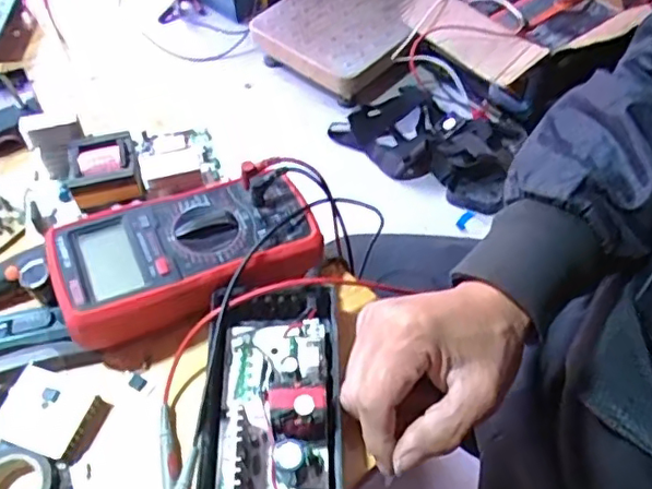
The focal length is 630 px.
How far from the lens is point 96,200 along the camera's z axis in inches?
18.90

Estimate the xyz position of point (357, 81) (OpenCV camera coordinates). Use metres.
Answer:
(0.065, -0.343, 1.357)

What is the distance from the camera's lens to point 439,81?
1.365 m

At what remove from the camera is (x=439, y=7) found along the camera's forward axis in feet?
4.147

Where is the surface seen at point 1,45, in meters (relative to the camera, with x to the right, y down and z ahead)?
(-0.320, -0.196, 0.620)

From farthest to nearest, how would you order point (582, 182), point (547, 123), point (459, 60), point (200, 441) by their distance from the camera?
point (459, 60) → point (547, 123) → point (582, 182) → point (200, 441)

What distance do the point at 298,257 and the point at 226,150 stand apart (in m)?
1.093

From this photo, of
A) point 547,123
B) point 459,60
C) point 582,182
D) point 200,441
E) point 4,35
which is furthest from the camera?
point 459,60

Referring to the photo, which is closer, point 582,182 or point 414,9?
point 582,182

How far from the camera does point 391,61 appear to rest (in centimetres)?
136.7

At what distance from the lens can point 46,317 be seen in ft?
1.418

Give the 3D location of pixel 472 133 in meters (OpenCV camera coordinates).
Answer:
(0.284, -0.215, 1.264)

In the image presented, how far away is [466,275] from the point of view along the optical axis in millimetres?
424

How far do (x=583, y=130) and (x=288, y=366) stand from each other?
0.842 feet

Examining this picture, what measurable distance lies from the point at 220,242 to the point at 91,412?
0.460 feet

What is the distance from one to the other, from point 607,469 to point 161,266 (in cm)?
33.6

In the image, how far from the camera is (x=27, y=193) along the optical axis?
51.5 centimetres

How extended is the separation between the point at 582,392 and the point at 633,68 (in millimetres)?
221

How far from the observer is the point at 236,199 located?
1.519 feet

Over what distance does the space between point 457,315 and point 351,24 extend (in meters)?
1.178

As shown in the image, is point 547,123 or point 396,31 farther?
point 396,31

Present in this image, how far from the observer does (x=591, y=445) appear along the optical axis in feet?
1.488

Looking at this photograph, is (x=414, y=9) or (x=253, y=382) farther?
(x=414, y=9)
